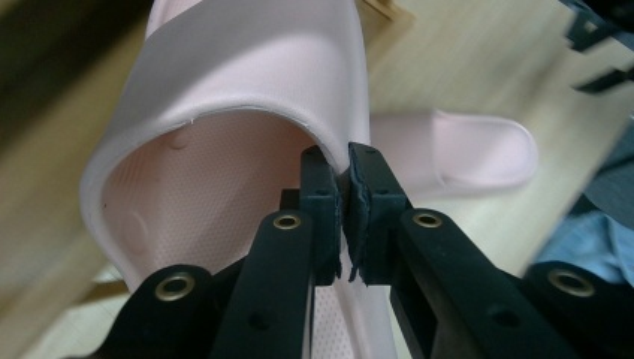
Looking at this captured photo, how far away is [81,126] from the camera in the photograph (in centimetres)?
37.5

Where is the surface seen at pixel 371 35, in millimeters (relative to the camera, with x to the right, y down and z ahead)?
(68, -182, 406)

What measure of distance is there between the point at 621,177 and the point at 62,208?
0.73 m

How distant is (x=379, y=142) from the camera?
1.105ft

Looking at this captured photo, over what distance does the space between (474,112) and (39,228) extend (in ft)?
1.69

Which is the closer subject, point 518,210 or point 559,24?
point 518,210

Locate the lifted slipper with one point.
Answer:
(247,111)

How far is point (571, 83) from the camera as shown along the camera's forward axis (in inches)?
15.82

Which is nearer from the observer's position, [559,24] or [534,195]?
[534,195]

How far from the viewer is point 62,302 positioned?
0.34 m

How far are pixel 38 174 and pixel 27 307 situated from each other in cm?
14.3

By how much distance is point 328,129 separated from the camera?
0.10 meters

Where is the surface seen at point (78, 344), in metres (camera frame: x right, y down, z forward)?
(-0.252, 0.174, 0.340)

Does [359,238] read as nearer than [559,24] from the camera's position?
Yes

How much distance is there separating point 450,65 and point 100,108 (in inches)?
16.75

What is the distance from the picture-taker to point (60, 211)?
14.11 inches

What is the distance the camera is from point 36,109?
37.5 cm

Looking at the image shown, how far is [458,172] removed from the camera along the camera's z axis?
349mm
